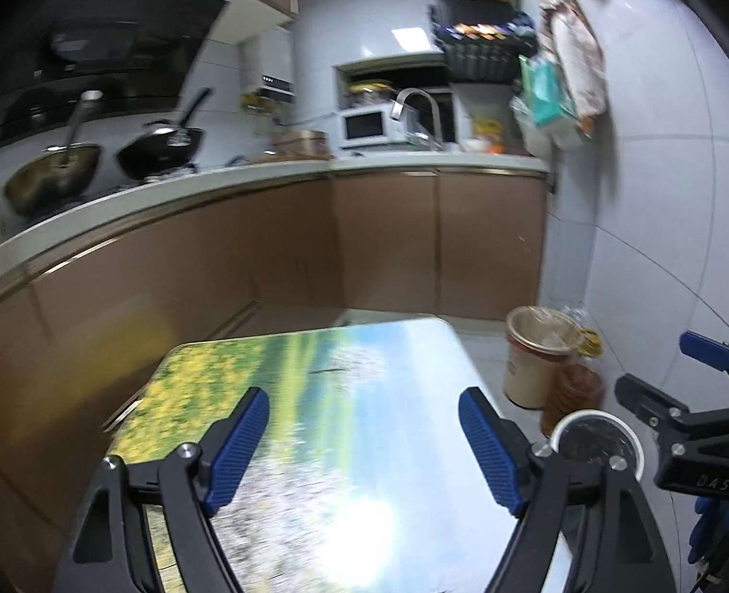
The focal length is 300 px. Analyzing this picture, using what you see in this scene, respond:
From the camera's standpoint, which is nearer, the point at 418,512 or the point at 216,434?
the point at 216,434

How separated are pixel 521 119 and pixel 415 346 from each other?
79.9 centimetres

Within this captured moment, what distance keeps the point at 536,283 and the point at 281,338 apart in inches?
41.58

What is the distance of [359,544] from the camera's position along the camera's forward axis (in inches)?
7.98

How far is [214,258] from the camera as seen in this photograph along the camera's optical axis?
0.650 meters

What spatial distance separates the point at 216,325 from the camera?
672 millimetres

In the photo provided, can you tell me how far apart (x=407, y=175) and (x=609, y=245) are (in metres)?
0.797

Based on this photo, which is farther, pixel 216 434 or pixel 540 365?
pixel 540 365

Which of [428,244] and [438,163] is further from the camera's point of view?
[428,244]

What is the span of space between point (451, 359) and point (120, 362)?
0.607 m

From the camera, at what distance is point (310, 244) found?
3.605 feet

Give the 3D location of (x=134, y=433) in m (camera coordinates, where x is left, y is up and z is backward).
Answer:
(0.365, -0.210, -0.323)

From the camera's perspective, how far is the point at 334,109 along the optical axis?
1.562 metres

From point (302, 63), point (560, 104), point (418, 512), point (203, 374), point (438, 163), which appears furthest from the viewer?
point (302, 63)

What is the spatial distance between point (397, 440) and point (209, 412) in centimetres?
27.8

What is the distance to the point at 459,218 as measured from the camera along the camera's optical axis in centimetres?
111.2

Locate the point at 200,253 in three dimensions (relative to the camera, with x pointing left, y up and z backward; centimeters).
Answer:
(38.0, 10.4, -60.7)

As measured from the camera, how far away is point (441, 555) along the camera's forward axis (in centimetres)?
18.3

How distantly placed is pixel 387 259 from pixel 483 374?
63.0 centimetres

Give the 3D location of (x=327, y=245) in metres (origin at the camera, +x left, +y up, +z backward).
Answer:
(0.158, 0.216, -1.232)

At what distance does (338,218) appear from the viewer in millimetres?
1283

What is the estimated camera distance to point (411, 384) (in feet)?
1.351

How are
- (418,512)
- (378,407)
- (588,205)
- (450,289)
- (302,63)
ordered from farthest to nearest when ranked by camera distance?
(302,63) > (450,289) > (588,205) > (378,407) > (418,512)
